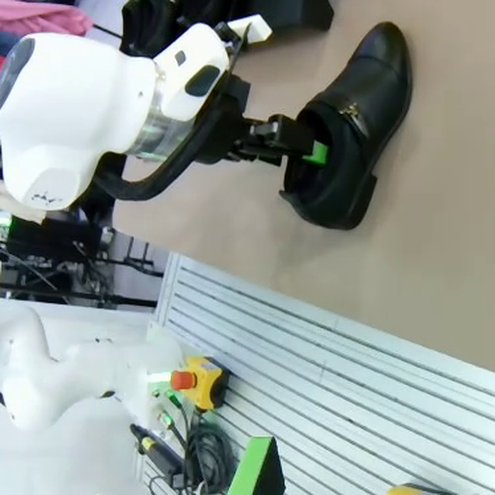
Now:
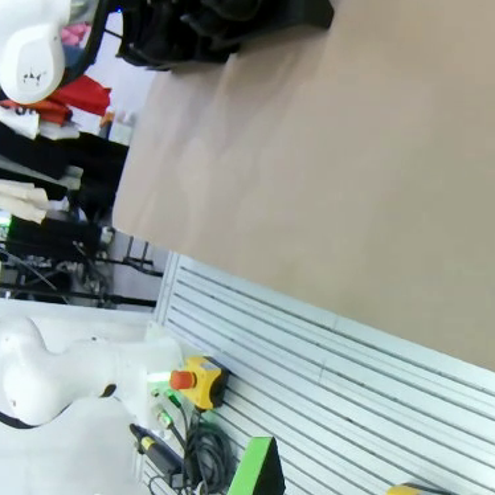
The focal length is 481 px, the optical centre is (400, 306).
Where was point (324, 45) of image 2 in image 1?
[324, 48]
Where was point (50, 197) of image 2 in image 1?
hidden
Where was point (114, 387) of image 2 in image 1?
[114, 387]
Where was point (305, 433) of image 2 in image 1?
[305, 433]
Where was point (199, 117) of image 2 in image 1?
hidden
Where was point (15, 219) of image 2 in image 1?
[15, 219]
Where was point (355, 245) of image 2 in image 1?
[355, 246]
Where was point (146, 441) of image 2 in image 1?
[146, 441]
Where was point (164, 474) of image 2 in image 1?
[165, 474]
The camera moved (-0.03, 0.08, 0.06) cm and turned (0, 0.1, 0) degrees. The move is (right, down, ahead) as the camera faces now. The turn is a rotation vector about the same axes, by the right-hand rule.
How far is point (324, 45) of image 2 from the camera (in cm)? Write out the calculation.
Match in image 1: (324, 48)
Lens distortion: too large to triangulate
Depth: about 62.6 cm
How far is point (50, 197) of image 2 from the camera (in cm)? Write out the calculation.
Match in image 1: hidden, so can't triangulate
Depth: about 163.5 cm
